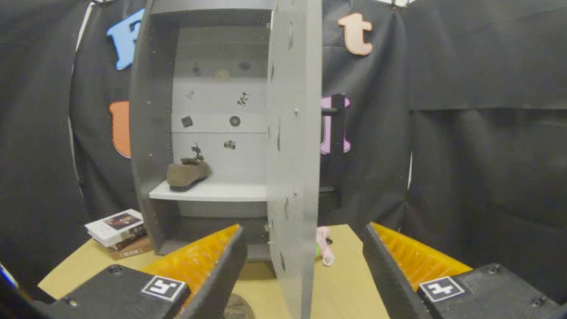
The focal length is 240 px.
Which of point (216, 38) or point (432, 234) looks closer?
point (216, 38)

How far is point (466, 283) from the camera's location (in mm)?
56

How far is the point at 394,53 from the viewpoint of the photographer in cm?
49.5

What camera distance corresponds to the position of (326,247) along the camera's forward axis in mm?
379

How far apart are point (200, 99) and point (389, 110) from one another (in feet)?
1.378

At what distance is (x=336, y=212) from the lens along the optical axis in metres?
0.565

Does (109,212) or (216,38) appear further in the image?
(109,212)

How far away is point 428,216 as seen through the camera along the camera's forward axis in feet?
1.612

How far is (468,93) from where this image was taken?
0.366 m

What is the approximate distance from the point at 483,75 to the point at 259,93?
42.3cm

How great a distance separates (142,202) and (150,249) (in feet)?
0.536

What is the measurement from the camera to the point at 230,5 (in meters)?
0.223

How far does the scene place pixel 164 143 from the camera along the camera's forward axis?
0.289m

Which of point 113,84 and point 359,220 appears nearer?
point 113,84

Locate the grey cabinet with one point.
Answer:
[157, 110]

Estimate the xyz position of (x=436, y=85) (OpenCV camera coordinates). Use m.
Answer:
(0.338, -0.182, 0.436)

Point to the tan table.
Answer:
(339, 303)

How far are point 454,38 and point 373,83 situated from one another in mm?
235

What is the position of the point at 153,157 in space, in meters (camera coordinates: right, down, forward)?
(-0.154, 0.000, 0.257)
